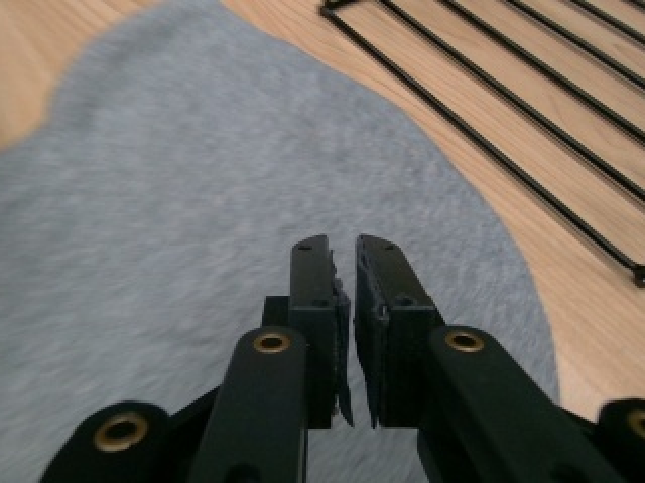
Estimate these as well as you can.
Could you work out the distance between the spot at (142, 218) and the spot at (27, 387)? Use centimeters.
approx. 6.4cm

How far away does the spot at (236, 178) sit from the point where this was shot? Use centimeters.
approx. 16.3cm

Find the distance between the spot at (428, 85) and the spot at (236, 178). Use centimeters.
approx. 10.2cm

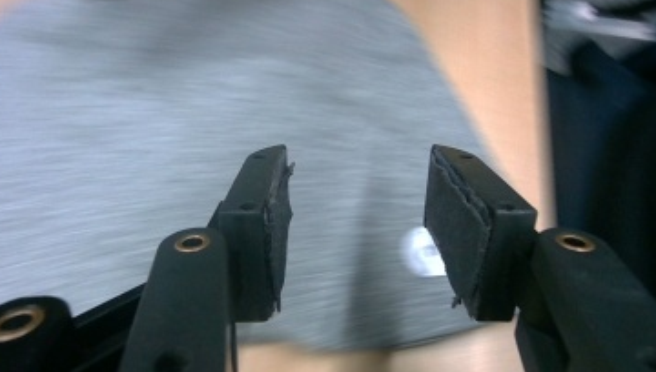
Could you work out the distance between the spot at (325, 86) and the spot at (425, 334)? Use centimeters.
approx. 11.7cm

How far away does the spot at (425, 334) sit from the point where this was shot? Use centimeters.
approx. 14.1cm

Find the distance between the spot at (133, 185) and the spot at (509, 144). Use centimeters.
approx. 16.3cm

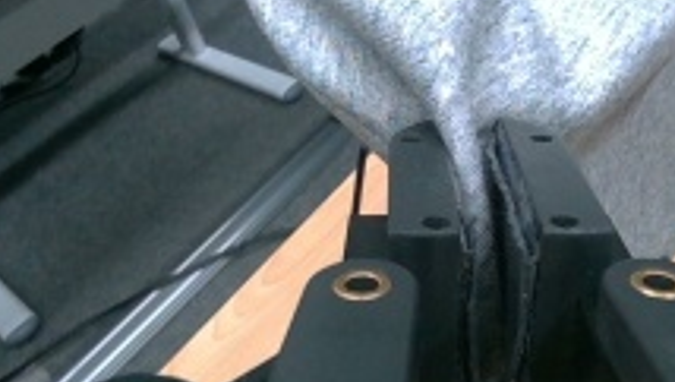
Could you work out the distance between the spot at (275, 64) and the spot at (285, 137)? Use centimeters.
approx. 27.2cm

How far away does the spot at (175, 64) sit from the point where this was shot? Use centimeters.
approx. 191.0cm

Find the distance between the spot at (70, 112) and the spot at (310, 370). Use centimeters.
approx. 193.3cm

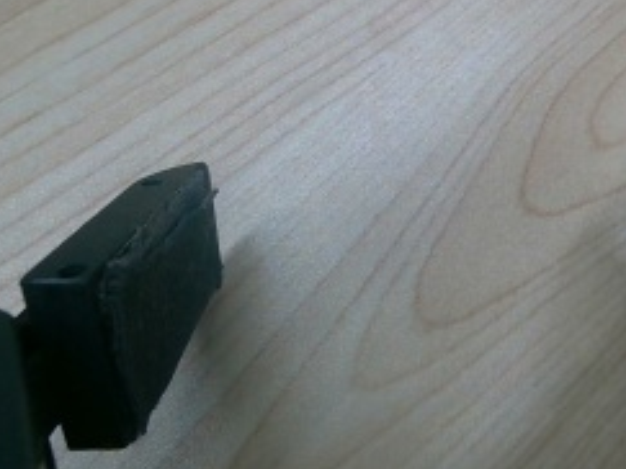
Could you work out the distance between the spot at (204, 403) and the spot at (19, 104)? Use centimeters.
approx. 7.6cm

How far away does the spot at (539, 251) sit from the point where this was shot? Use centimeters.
approx. 9.9cm

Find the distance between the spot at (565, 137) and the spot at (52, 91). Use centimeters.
approx. 10.8cm

